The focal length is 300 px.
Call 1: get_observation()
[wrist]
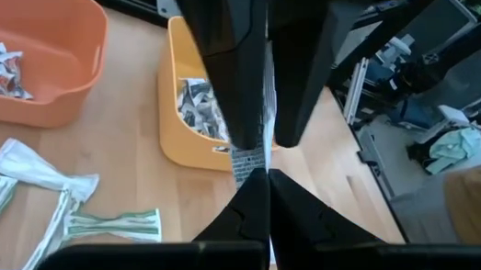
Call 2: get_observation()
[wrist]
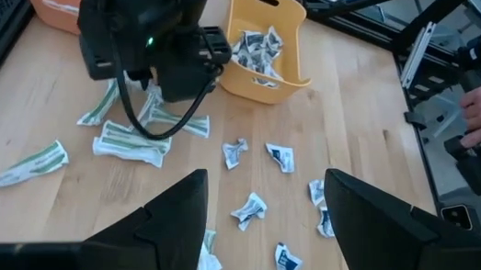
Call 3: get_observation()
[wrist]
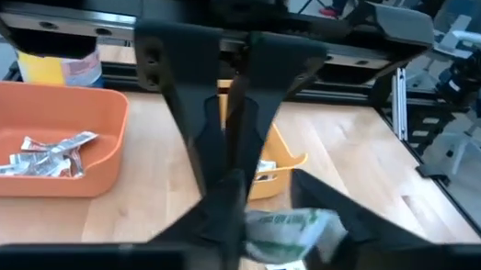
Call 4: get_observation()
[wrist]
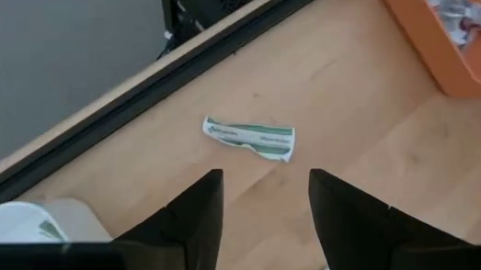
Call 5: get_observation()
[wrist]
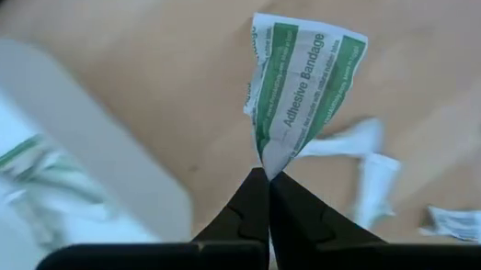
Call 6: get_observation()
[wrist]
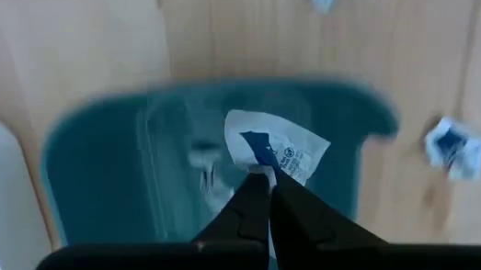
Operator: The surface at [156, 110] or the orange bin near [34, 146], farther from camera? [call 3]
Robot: Farther: the surface at [156, 110]
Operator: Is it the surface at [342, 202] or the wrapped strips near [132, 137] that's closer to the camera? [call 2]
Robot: The surface at [342, 202] is in front.
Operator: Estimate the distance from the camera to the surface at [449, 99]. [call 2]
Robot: Approximately 204 cm.
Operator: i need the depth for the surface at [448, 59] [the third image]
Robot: Somewhere near 223 cm.
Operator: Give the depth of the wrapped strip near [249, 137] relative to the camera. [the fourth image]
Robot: Around 28 cm.
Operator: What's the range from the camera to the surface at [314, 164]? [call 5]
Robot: Its depth is about 24 cm.
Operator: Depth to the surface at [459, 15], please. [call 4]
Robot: Close to 32 cm.
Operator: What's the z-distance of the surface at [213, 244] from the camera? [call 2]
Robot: About 37 cm.
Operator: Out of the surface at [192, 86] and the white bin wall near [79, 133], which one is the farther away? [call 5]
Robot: The farther one is the surface at [192, 86].
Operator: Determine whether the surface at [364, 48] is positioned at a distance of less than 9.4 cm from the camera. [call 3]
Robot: No.
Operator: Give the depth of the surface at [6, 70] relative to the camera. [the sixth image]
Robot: About 18 cm from the camera.
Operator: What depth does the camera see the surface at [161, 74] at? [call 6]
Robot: Estimated at 19 cm.
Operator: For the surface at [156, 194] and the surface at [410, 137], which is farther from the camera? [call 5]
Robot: The surface at [410, 137] is further away.
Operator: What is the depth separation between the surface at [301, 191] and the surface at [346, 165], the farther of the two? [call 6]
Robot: Around 9 cm, I think.
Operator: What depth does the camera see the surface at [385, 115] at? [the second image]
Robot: Around 61 cm.
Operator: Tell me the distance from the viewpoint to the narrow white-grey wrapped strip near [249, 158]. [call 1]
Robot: It's roughly 11 cm from the lens.
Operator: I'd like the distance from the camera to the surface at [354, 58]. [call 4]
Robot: Maybe 31 cm.
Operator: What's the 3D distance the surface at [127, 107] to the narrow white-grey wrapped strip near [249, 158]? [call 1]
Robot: Looks like 29 cm.
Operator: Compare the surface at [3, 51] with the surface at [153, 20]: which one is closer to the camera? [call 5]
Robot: The surface at [3, 51] is nearer.
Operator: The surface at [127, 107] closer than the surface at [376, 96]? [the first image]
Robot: Yes.
